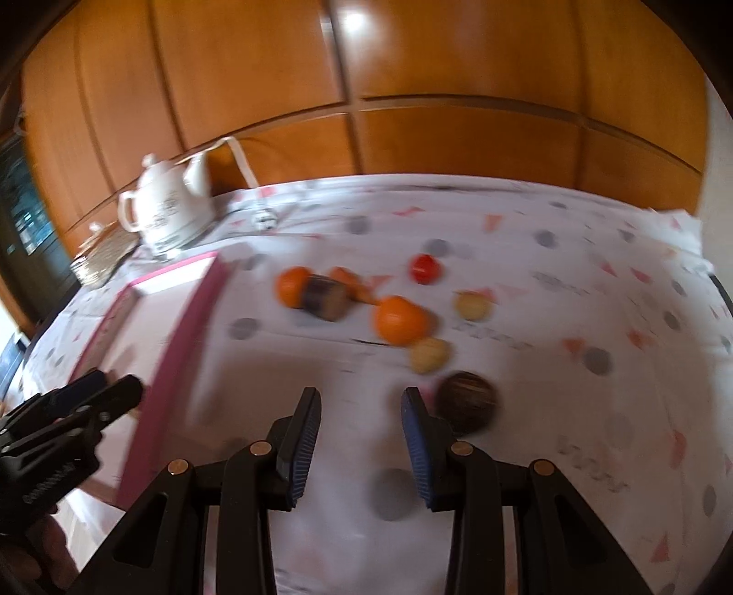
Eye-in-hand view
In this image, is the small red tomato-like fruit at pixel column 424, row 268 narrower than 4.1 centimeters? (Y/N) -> Y
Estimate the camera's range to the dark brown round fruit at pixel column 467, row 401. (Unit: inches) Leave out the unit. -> 5.9
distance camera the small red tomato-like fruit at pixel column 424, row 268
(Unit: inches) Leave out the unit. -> 9.8
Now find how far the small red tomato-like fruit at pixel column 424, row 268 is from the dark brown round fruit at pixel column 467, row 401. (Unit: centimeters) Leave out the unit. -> 13.6
